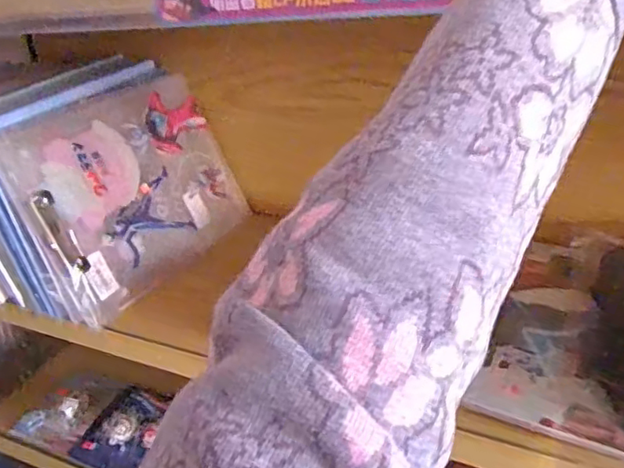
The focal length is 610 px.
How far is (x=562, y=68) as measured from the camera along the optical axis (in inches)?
8.88

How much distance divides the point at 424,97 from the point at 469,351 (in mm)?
86

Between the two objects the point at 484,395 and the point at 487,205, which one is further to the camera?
the point at 484,395

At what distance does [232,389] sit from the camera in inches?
7.35

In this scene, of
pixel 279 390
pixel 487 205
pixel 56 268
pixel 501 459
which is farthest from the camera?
pixel 56 268

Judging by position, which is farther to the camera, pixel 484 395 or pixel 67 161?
pixel 67 161

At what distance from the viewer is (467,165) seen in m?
0.20

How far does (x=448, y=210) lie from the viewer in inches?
7.94

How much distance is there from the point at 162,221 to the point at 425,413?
0.58 meters

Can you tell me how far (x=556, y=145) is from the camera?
0.23 m

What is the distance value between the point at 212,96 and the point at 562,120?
665 mm

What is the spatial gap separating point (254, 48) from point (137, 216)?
287mm

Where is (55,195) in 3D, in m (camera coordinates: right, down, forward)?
(-0.269, -0.041, 0.617)

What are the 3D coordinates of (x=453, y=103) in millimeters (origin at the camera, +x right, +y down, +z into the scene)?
(47, -44, 209)

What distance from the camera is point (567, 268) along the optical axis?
25.32 inches

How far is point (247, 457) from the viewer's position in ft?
0.57

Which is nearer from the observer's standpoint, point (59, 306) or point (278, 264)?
point (278, 264)

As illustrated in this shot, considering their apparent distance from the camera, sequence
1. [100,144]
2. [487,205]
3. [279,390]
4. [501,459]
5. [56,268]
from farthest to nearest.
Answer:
1. [100,144]
2. [56,268]
3. [501,459]
4. [487,205]
5. [279,390]

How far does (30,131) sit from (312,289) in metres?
0.54

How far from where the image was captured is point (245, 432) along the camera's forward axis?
18.0cm

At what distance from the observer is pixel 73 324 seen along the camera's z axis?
641 mm

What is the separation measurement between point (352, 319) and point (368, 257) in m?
0.02

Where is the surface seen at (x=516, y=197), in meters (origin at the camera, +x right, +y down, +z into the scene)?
(0.070, -0.013, 0.218)
